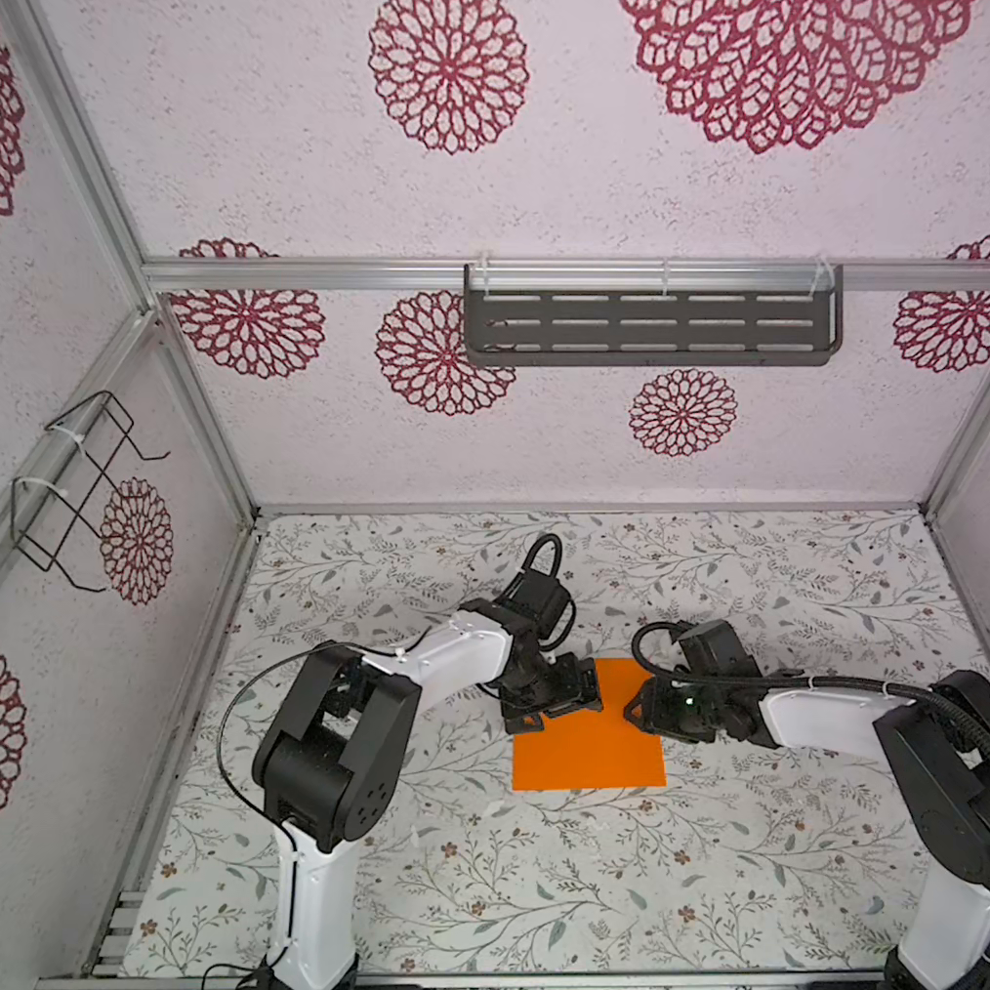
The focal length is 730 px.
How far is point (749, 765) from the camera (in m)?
0.94
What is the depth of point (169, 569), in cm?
105.6
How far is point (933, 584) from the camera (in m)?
1.14
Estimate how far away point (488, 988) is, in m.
0.79
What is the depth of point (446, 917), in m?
0.83
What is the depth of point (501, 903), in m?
0.84
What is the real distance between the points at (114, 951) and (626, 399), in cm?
97.9
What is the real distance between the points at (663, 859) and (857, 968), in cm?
23.3
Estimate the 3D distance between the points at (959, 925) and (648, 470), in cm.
82.2
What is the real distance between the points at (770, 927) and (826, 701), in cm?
34.0
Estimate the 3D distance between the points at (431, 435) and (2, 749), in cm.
69.3
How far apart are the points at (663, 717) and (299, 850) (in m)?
0.46
